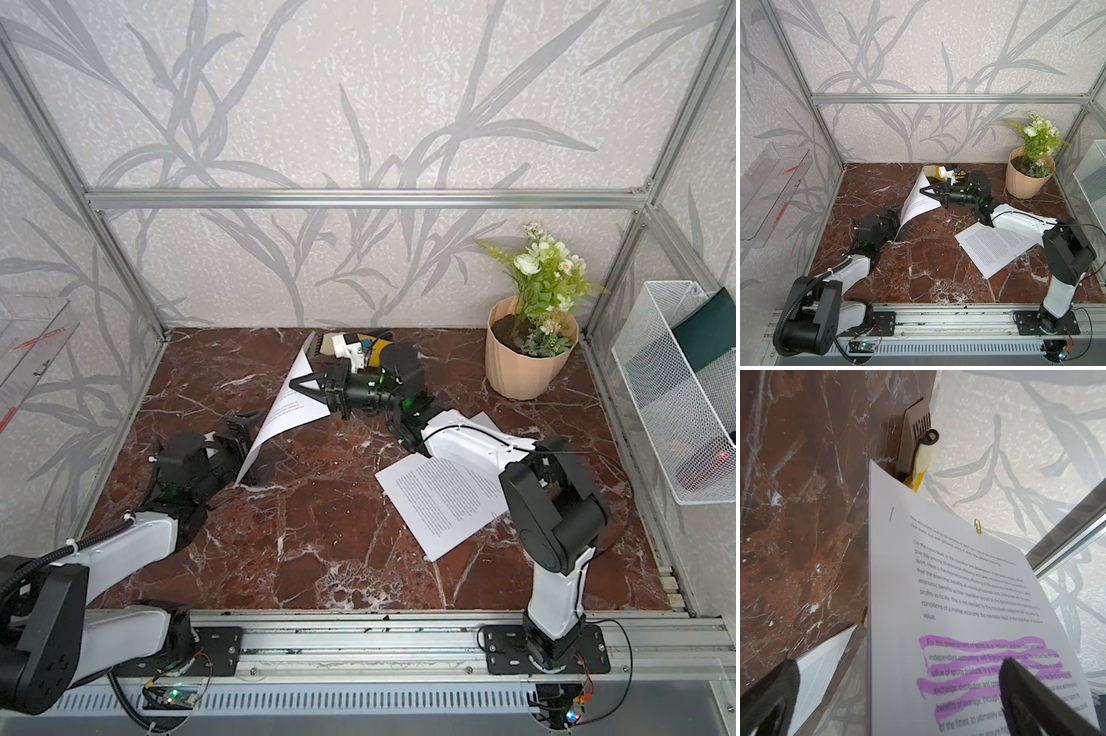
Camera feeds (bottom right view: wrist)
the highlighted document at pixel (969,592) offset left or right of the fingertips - 62 mm to the right
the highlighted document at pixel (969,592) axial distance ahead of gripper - 78 mm
